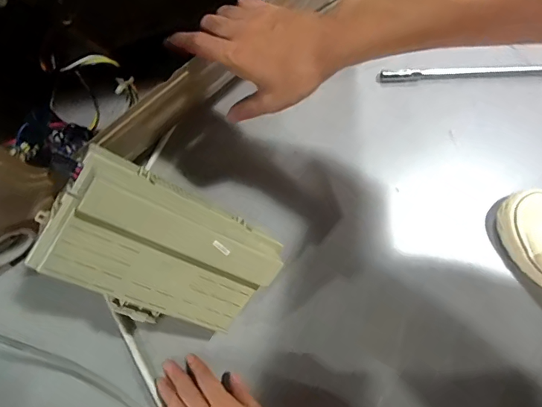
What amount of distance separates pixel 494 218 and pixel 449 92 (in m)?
0.162

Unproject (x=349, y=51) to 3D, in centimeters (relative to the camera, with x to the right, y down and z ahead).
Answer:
(5.8, -11.4, 34.2)

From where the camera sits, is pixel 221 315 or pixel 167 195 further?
pixel 221 315

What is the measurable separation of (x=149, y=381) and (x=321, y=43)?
38.1 centimetres

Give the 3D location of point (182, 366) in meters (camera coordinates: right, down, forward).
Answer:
(-0.096, 0.176, 0.482)

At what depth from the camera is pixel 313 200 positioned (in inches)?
21.33

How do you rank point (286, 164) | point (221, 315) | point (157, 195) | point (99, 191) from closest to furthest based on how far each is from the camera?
point (99, 191) < point (157, 195) < point (221, 315) < point (286, 164)

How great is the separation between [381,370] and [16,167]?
40.8cm

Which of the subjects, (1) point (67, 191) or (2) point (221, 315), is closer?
(1) point (67, 191)

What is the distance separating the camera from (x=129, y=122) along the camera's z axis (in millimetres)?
396

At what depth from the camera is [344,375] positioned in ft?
1.607

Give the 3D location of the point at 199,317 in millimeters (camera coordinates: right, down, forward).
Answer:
(-70, 111, 439)

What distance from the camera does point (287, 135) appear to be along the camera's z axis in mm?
554

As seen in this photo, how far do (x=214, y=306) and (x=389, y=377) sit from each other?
0.208 m

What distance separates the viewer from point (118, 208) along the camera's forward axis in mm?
350

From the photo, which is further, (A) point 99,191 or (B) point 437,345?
(B) point 437,345

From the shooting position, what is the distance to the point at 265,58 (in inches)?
14.41

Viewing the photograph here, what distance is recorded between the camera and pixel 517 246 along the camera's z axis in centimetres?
51.3

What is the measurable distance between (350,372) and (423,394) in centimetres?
7.9

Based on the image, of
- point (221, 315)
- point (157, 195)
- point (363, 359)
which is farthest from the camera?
point (363, 359)

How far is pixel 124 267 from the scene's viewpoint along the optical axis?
0.386 meters

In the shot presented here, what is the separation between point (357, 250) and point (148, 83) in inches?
12.97

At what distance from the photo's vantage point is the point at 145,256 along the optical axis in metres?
0.390
